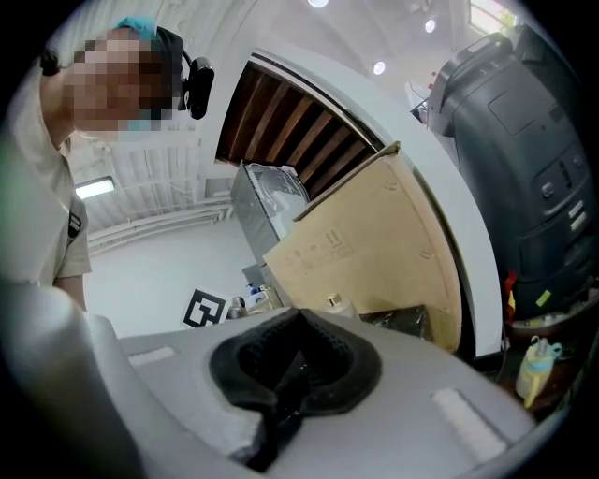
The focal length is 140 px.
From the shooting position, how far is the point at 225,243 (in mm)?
2576

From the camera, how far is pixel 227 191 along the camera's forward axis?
2224 mm

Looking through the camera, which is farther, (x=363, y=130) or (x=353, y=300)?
(x=363, y=130)

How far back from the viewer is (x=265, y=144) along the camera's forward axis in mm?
1632

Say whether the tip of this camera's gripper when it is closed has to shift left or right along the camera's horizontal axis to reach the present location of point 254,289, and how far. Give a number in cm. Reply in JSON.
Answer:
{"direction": "left", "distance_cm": 21.9}

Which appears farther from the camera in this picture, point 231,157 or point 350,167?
point 350,167

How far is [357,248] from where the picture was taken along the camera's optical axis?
262 millimetres

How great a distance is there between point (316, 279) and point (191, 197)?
9.364 feet

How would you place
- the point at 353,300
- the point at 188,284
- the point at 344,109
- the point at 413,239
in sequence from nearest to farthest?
the point at 413,239 < the point at 353,300 < the point at 344,109 < the point at 188,284

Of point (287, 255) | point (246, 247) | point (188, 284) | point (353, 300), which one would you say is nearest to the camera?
point (353, 300)

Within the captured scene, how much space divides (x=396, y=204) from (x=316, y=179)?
2203mm

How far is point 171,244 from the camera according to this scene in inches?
78.37

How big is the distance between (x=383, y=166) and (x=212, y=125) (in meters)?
1.844

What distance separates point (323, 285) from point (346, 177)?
271mm

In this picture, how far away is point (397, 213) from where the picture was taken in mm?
195

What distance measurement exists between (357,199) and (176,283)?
2.749 m

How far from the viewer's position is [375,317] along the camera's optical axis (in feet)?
0.893

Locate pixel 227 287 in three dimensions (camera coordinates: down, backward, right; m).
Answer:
(0.854, -2.249, -1.269)

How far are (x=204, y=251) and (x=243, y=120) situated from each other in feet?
7.176

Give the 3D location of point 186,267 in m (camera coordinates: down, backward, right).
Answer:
(0.478, -2.004, -1.932)

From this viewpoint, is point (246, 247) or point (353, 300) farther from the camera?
point (246, 247)

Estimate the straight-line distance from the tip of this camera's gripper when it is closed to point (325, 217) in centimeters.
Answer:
20.9

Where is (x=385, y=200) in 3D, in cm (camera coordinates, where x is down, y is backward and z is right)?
(-6.1, -20.0, 13.4)

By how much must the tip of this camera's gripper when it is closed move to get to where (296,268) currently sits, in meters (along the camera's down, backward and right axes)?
(0.038, -0.314, -0.006)

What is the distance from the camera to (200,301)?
16.6 centimetres

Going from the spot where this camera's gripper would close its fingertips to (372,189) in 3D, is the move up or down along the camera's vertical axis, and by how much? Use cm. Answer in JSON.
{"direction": "up", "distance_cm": 13.3}

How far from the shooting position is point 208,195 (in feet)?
7.055
